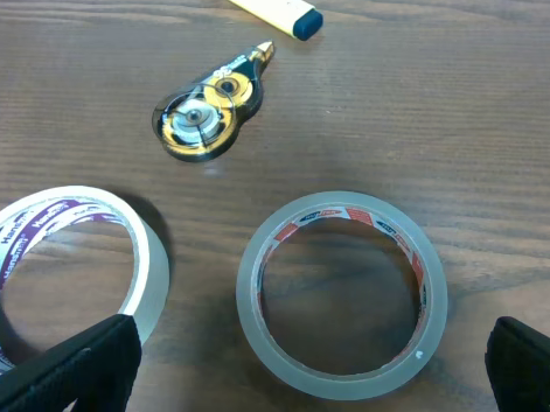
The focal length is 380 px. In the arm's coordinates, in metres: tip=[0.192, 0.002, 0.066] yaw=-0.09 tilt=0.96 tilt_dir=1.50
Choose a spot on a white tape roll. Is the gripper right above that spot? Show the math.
White tape roll: at (62, 207)
Spot straight below the gripper: (311, 364)
Gap right in the picture: about -0.124 m
Gap up in the picture: about 0.071 m
Picture right, in the arm's axes = (cos(yaw), sin(yaw)) = (cos(-0.09), sin(-0.09)) = (0.996, -0.090)
Picture up, in the arm's axes = (-sin(yaw), cos(yaw)) = (0.090, 0.996)
Move = gap right * picture right + gap up * picture up = -0.124 * (0.996, -0.090) + 0.071 * (0.090, 0.996) = (-0.117, 0.082) m
Target = tip + move = (0.192, 0.002) + (-0.117, 0.082) = (0.075, 0.084) m
Length of the move = sqrt((-0.117)^2 + 0.082^2) = 0.143 m
Lined up (within 0.02 m)? 0.143 >= 0.02, so no
